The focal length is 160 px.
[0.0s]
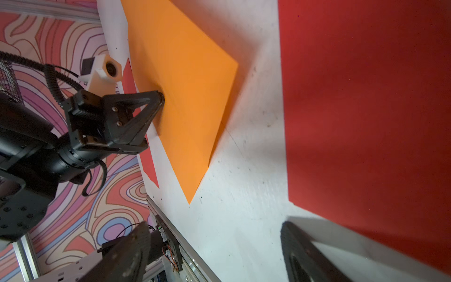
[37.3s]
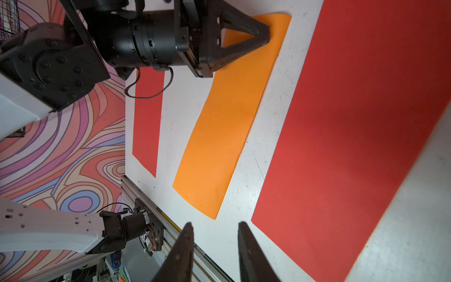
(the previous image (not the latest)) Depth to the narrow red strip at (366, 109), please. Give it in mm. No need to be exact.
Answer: 55 mm
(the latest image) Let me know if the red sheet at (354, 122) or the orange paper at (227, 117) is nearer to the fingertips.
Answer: the red sheet
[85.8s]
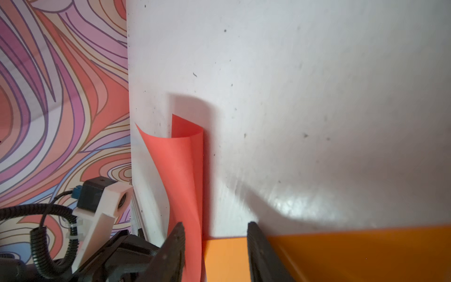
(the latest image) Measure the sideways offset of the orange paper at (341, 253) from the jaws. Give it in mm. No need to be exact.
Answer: right by 48 mm
